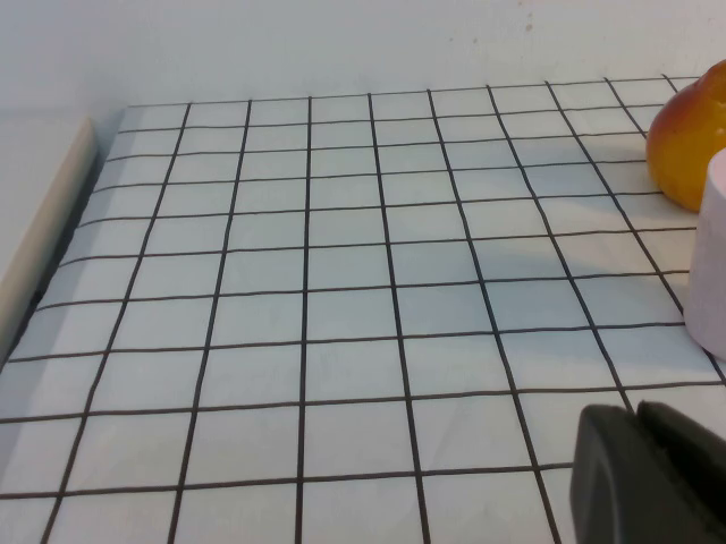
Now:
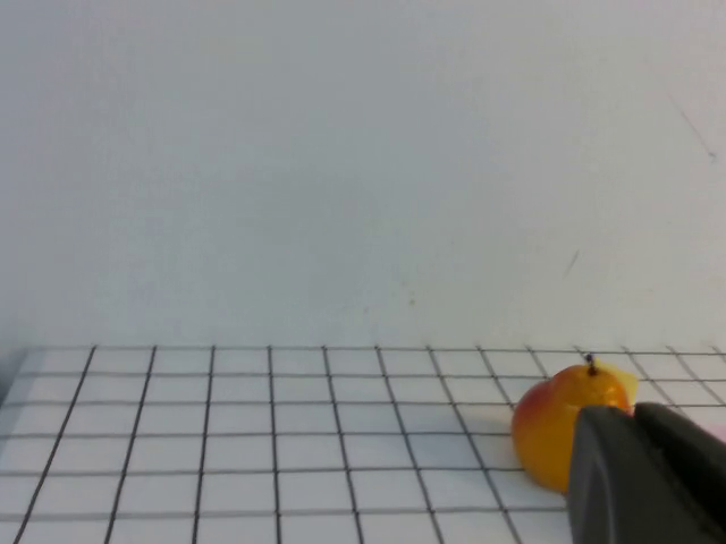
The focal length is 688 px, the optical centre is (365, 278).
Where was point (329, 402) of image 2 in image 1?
[436, 143]
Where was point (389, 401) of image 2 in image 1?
[502, 138]
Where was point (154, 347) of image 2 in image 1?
[250, 100]
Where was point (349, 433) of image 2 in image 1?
[459, 169]
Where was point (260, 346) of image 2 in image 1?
[359, 93]
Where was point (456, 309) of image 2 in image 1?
[579, 33]
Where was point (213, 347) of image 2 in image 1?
[310, 97]
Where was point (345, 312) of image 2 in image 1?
[449, 46]
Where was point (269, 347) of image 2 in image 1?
[369, 94]
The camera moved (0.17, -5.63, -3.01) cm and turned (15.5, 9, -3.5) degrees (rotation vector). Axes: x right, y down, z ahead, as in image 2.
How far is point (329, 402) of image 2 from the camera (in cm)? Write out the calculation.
In image 1: (436, 143)
Lens distortion: small
Without the rotation = (436, 143) rotated by (-15.5, -9, 3.5) degrees = (329, 333)
Shift in y = 333 − 402 = -69 px
Pixels from centre = 333 − 278 = 55 px
Depth = (focal length × move down − pixels from centre × move ahead) / shift = (688 × (-5.63) − 55 × (-3.01)) / (-69) = (-3873.44 − (-165.55)) / (-69) = -3707.89 / (-69) = 53.7 cm
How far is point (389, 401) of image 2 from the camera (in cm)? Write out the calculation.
In image 1: (502, 138)
Lens distortion: small
Without the rotation = (502, 138) rotated by (-15.5, -9, 3.5) degrees = (393, 332)
Shift in y = 332 − 401 = -69 px
Pixels from centre = 332 − 278 = 54 px
Depth = (focal length × move down − pixels from centre × move ahead) / shift = (688 × (-5.63) − 54 × (-3.01)) / (-69) = (-3873.44 − (-162.54)) / (-69) = -3710.9 / (-69) = 53.8 cm
